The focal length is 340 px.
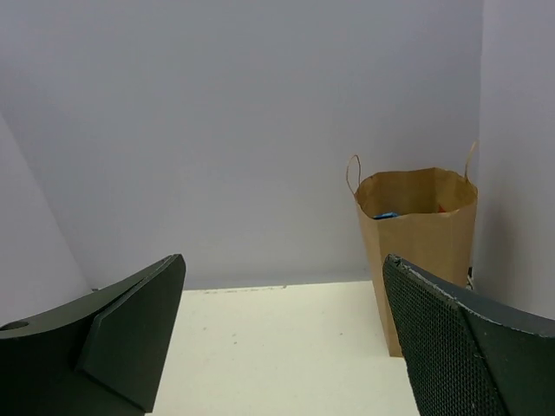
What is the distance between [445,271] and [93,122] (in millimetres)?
895

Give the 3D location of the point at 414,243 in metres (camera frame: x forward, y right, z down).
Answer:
(0.578, 0.222, 0.052)

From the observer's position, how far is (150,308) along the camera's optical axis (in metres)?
0.108

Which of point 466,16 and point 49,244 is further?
point 49,244

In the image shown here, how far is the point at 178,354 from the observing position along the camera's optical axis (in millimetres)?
785

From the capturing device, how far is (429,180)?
0.745 metres

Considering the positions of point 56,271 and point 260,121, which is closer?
point 260,121

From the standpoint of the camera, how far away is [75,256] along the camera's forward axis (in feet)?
3.618

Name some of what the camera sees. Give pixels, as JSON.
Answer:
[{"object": "blue packet", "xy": [387, 215]}]

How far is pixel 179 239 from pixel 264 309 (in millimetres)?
330

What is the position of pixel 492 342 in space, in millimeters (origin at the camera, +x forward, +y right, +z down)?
(70, 43, 27)

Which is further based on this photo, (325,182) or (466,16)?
(325,182)

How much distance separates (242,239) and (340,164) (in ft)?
1.139

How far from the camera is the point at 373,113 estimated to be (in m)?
0.761

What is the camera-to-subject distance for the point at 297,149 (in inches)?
32.48

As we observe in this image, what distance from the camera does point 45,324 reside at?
0.070m

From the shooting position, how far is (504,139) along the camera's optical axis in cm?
63.1

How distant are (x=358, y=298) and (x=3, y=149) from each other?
102.1cm
